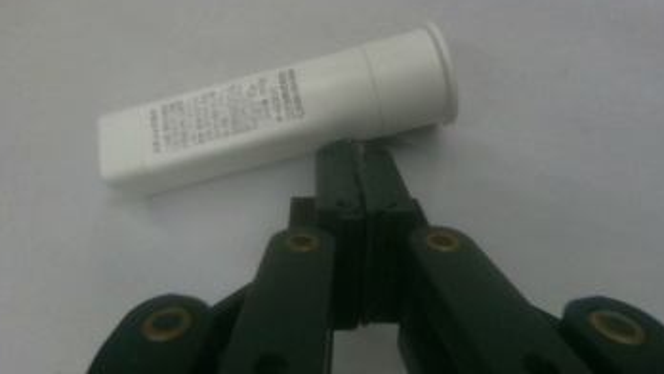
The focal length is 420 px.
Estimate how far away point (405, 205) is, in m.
0.075
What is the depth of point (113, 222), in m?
0.122
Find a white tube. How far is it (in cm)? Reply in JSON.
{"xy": [371, 92], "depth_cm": 10.0}
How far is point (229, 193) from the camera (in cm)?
12.0
